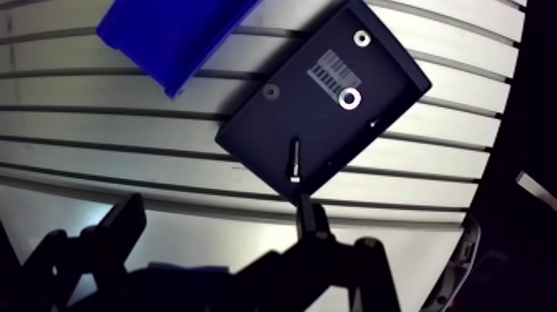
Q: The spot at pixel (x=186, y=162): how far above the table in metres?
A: roughly 0.000 meters
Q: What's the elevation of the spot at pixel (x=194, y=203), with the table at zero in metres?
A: roughly 0.000 meters
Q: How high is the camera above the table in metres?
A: roughly 0.338 meters
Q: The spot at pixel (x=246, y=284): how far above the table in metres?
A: roughly 0.273 meters
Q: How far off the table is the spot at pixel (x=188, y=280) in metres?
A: roughly 0.268 meters
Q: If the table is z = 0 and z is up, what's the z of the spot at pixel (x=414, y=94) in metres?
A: roughly 0.023 meters
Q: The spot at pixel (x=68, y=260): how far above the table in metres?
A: roughly 0.254 meters
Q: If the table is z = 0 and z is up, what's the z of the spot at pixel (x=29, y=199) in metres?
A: roughly 0.015 meters
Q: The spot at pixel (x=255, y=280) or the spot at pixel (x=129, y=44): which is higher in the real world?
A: the spot at pixel (x=255, y=280)
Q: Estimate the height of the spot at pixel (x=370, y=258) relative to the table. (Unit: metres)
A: roughly 0.256 meters
